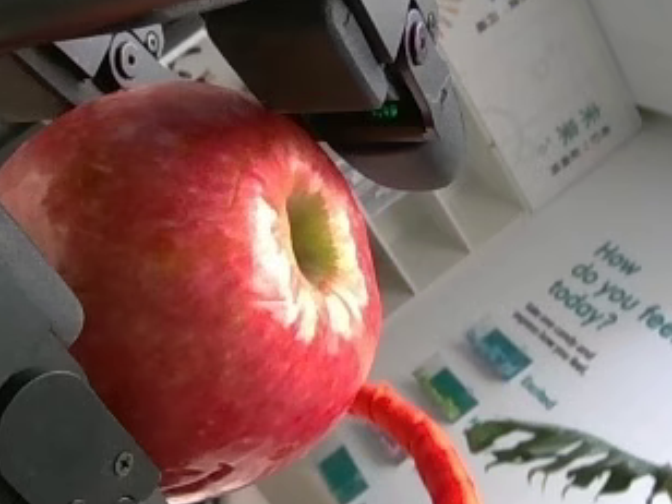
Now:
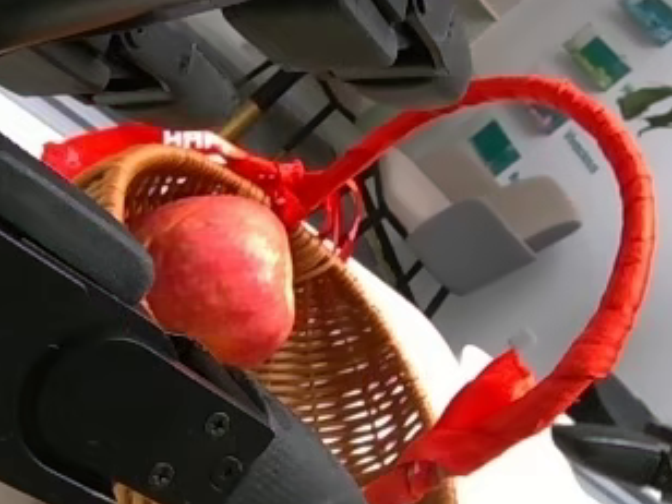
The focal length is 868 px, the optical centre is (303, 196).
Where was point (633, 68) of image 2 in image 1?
[480, 401]
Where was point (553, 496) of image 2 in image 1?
out of view
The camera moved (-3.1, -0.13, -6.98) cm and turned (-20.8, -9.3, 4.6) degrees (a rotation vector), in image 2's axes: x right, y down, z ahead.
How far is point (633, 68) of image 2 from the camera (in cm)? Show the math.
In image 1: (480, 401)
Lens distortion: small
Without the rotation = (480, 401) rotated by (20.8, 9.3, -4.6) degrees = (634, 62)
Shift in y = 62 - 68 = -6 px, too small to triangulate
Estimated depth ≈ 339.7 cm
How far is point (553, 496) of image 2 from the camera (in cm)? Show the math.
In image 1: out of view, so can't triangulate
Estimated depth ≈ 70.6 cm
